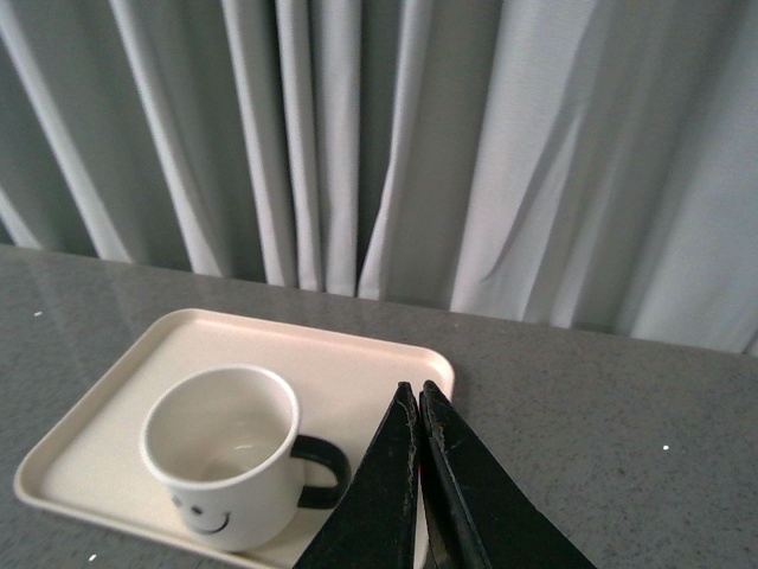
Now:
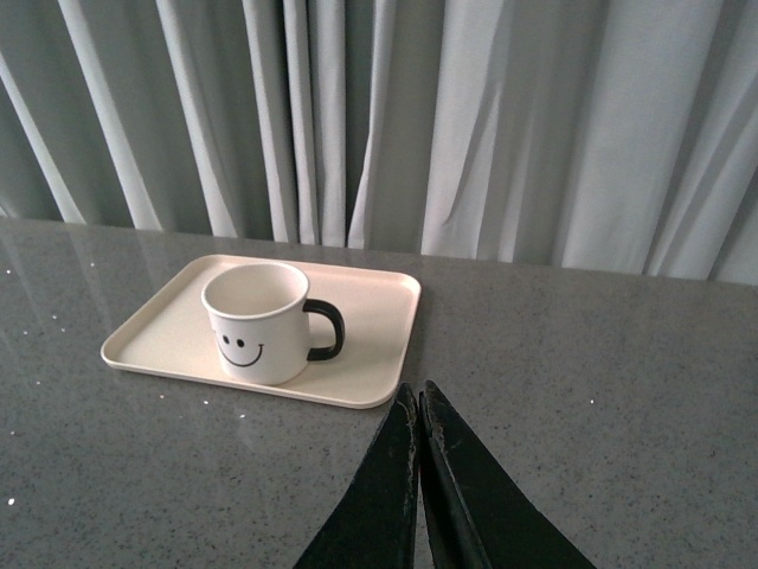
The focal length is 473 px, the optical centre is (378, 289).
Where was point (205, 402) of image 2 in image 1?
[151, 568]
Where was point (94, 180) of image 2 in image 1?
[49, 199]
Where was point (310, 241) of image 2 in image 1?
[312, 286]
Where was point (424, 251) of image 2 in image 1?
[456, 308]
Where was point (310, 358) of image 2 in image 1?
[302, 505]
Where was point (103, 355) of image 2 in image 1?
[18, 483]
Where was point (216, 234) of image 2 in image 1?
[196, 270]
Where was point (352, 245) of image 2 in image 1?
[364, 295]
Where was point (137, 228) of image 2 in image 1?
[102, 258]
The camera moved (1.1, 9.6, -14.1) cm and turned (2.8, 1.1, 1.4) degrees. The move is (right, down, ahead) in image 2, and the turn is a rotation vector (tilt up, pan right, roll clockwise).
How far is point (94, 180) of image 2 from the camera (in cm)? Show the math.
In image 1: (49, 199)
Lens distortion: small
With the camera's turn undone = (49, 199) rotated by (-2.8, -1.1, -1.4) degrees = (36, 230)
Parallax in x = 36 − 94 = -58 px
Pixels from centre = 36 − 378 = -342 px
Depth = (focal length × move right − pixels from centre × move ahead) ÷ parallax = (473 × 1.1 − (-342) × (-14.1)) ÷ (-58) = (520.3 − 4822.2) ÷ (-58) = -4301.9 ÷ (-58) = 74.2 cm
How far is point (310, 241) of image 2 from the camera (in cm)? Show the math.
In image 1: (312, 286)
Lens distortion: small
With the camera's turn undone = (312, 286) rotated by (-2.8, -1.1, -1.4) degrees = (303, 311)
Parallax in y = 311 − 241 = 70 px
Pixels from centre = 311 − 289 = 22 px
Depth = (focal length × move down − pixels from centre × move ahead) ÷ parallax = (473 × 9.6 − 22 × (-14.1)) ÷ 70 = (4540.8 − (-310.2)) ÷ 70 = 4851 ÷ 70 = 69.3 cm
